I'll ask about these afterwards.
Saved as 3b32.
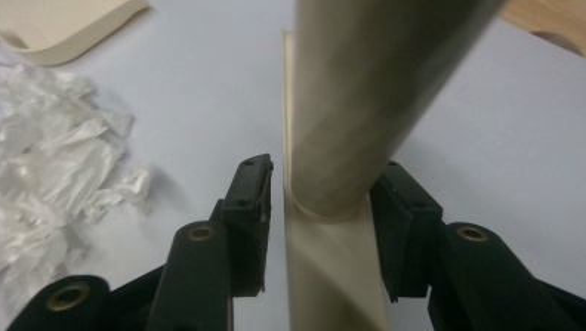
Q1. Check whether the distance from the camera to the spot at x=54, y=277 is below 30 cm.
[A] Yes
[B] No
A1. [A]

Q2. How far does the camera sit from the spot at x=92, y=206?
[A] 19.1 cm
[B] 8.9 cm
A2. [A]

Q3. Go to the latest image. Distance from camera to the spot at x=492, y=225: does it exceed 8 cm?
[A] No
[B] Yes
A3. [B]

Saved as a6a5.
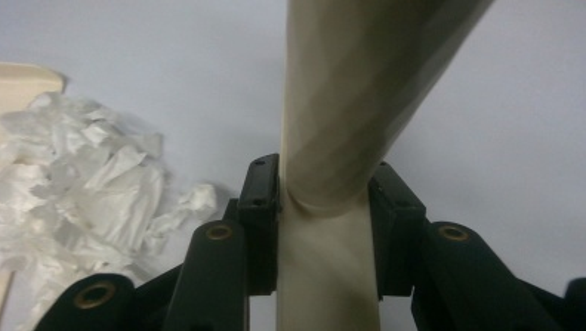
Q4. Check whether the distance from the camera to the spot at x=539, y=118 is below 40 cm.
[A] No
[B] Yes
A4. [B]

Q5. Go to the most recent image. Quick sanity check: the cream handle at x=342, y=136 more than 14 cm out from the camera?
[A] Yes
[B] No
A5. [B]

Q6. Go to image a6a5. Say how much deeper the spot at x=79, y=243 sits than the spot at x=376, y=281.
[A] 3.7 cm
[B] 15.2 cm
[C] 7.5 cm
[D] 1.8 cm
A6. [C]

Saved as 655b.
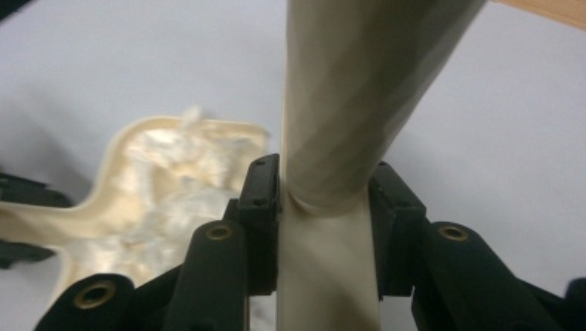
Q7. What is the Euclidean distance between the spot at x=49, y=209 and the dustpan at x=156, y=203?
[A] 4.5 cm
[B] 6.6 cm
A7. [B]

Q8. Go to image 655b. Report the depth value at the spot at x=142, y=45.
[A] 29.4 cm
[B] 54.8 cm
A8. [A]

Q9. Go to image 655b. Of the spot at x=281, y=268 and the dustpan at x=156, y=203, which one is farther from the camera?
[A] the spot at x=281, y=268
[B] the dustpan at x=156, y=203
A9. [B]

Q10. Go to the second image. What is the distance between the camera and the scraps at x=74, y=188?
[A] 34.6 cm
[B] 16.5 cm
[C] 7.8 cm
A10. [B]

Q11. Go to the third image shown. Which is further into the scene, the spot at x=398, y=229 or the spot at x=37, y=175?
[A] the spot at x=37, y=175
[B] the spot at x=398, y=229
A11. [A]

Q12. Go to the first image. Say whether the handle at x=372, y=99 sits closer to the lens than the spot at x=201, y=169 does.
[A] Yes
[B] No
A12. [A]

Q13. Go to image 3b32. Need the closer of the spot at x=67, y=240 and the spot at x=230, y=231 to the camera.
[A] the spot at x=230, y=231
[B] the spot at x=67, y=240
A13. [A]

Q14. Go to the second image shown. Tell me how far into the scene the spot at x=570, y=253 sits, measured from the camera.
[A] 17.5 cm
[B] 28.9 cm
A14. [A]

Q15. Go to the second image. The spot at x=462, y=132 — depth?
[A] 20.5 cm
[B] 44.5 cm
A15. [A]

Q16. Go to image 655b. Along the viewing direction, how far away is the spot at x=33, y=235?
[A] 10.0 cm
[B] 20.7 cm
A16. [B]

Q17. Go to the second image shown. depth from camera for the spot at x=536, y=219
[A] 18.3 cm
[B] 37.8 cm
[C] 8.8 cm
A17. [A]

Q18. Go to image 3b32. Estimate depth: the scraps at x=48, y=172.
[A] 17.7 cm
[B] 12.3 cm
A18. [A]

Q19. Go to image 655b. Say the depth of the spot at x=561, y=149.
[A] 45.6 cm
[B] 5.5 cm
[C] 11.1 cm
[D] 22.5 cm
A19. [D]

